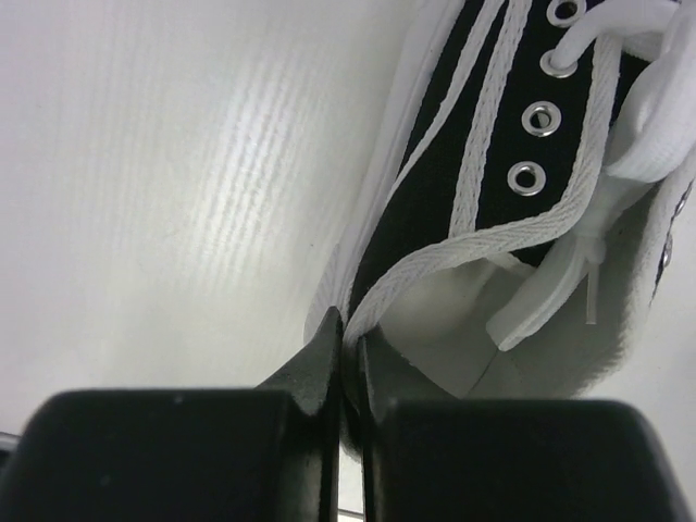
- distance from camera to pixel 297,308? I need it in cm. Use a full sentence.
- Seen from the camera, pixel 297,308 lies at a depth of 22.6 cm.
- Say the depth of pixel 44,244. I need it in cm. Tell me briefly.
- Pixel 44,244 is at a depth of 20.7 cm.
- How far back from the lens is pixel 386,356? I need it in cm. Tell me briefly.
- The camera depth at pixel 386,356 is 9.8 cm.
